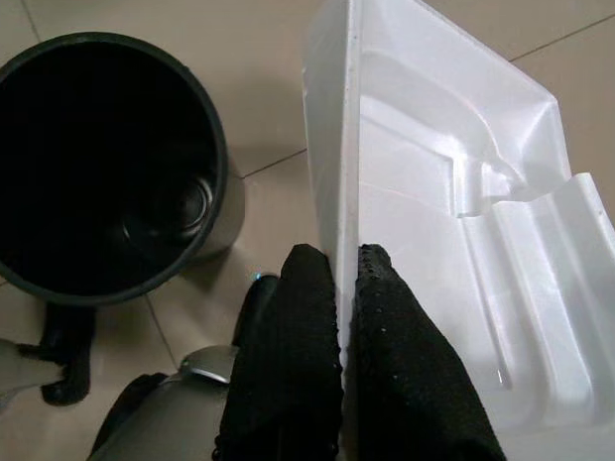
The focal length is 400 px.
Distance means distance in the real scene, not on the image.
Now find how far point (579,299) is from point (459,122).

10.3 centimetres

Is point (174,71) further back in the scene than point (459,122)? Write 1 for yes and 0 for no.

1

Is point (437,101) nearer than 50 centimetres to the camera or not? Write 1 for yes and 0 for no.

1

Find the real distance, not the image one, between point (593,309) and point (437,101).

12.0 centimetres

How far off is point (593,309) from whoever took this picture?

17.8 centimetres

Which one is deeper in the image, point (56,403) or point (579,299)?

point (56,403)

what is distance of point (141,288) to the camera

31.7 centimetres

